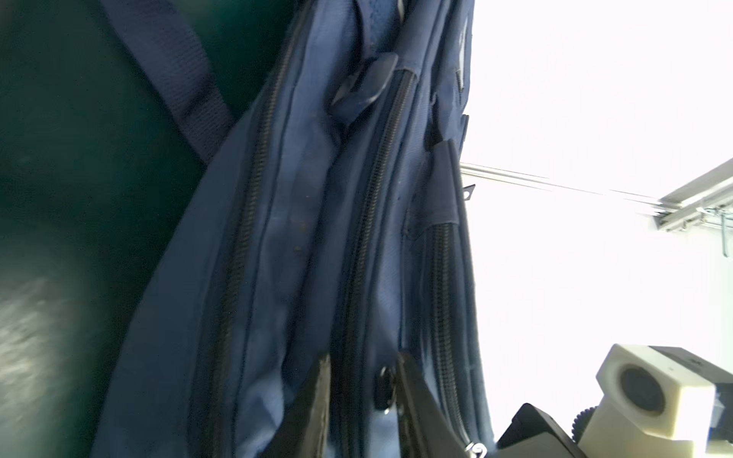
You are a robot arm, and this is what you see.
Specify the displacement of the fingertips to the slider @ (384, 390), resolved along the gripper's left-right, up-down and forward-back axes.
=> Right: 0.3 inches; down: 0.1 inches; back: 0.2 inches
